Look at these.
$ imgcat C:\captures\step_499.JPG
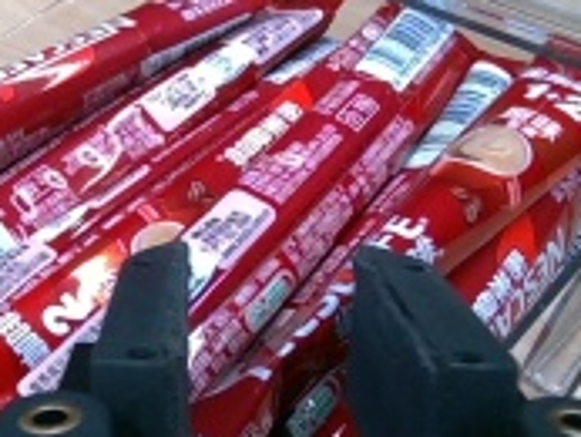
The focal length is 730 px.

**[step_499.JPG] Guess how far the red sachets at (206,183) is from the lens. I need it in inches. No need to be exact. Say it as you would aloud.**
six inches

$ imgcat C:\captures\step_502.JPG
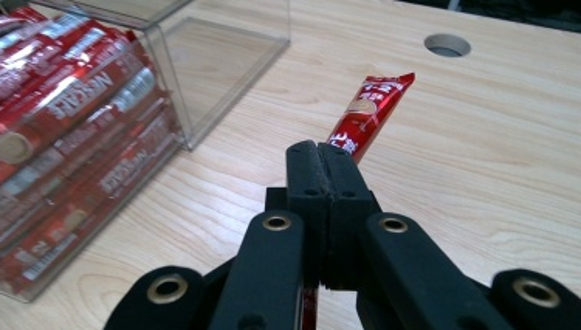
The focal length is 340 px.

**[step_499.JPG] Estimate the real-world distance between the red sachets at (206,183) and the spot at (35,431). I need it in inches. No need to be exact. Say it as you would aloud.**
three inches

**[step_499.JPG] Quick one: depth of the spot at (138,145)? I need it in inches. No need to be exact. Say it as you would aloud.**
six inches

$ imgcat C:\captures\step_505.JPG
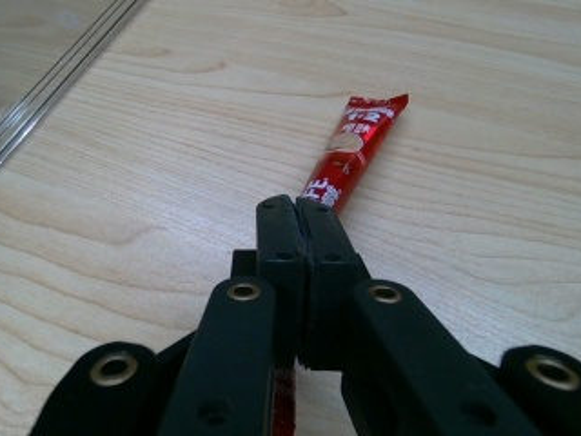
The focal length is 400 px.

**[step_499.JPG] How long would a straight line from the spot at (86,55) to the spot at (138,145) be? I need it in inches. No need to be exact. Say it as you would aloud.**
one inch

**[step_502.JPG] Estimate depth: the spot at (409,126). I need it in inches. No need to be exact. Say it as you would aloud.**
eleven inches

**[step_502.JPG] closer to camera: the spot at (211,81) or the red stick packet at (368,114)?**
the red stick packet at (368,114)

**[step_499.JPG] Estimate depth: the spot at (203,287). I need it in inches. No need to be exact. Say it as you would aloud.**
five inches

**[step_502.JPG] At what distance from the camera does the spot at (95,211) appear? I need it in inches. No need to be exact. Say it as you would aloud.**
nine inches

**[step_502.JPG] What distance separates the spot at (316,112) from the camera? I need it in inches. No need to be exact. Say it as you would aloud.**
twelve inches

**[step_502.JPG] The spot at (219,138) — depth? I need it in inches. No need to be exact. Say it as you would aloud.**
eleven inches

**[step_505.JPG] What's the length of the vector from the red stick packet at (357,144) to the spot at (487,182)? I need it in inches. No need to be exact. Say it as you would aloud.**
two inches

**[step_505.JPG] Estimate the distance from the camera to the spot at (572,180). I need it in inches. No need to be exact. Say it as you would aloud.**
six inches

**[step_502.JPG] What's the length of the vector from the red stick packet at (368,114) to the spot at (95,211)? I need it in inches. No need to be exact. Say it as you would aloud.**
seven inches

